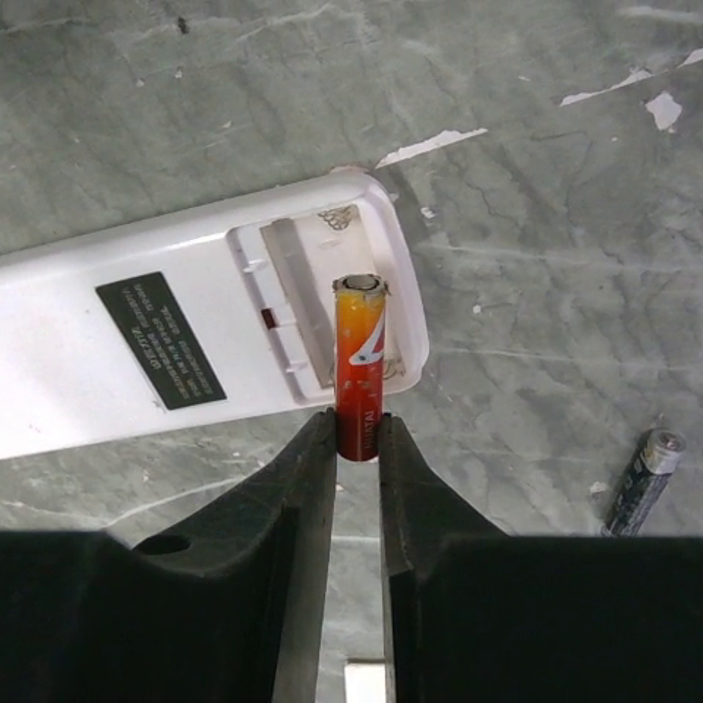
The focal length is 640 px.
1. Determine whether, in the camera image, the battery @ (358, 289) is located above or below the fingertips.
above
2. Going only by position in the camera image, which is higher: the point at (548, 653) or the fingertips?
the fingertips
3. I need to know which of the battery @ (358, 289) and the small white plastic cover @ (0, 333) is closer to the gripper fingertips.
battery
